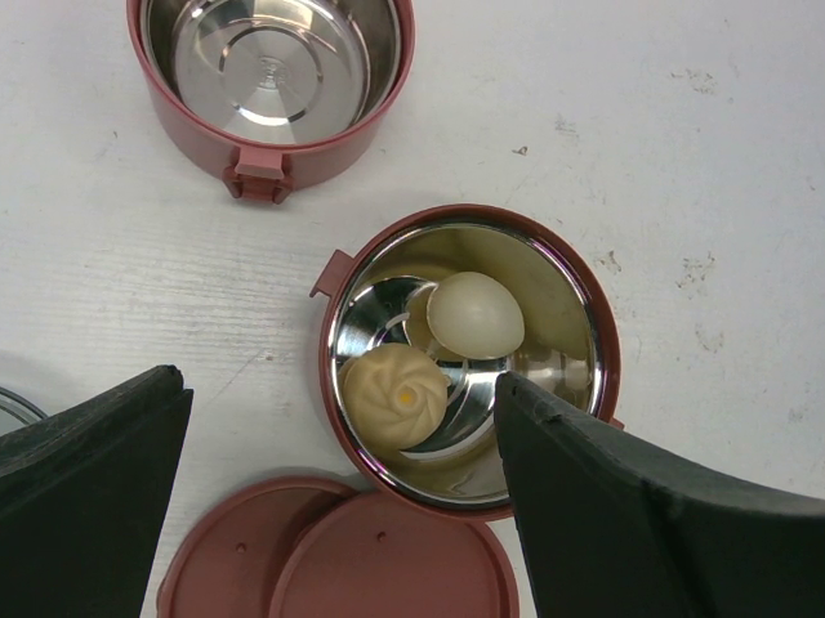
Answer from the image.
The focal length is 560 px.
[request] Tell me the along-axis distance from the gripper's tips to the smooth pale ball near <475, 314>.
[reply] 114 mm
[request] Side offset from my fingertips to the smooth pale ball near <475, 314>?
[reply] right by 69 mm
